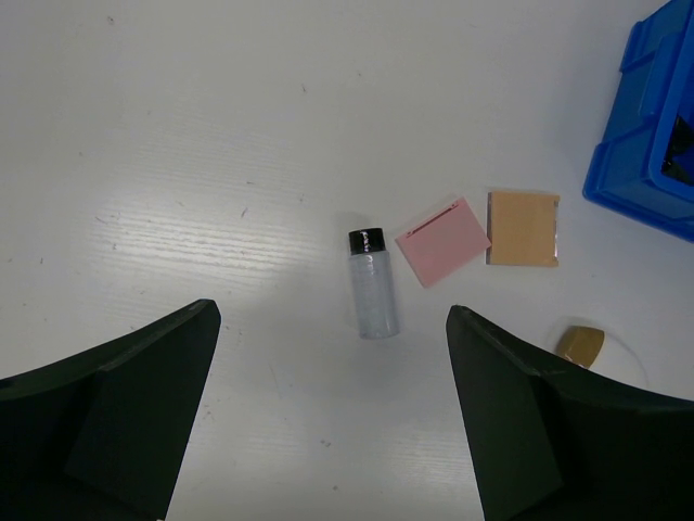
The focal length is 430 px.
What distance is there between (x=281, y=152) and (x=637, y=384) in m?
0.40

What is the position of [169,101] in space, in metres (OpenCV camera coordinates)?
(-0.149, -0.137, 0.356)

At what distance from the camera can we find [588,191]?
0.40m

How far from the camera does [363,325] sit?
349 millimetres

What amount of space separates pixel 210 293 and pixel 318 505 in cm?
20.4

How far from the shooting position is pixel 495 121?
0.40 m

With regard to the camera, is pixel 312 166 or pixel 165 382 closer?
pixel 165 382

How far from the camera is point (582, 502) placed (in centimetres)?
7.1

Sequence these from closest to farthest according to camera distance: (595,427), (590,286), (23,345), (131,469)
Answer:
(595,427)
(131,469)
(23,345)
(590,286)

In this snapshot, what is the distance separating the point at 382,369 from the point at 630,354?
0.25m

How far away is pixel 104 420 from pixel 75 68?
37.2cm

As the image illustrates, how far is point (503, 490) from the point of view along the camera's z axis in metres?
0.10

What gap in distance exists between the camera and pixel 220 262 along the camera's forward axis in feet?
1.18

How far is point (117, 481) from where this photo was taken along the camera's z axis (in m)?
0.09

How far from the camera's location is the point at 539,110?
402 millimetres

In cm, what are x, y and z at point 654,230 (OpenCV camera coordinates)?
(30.3, -3.3, 41.6)

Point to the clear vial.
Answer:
(372, 288)

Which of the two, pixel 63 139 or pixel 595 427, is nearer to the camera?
pixel 595 427
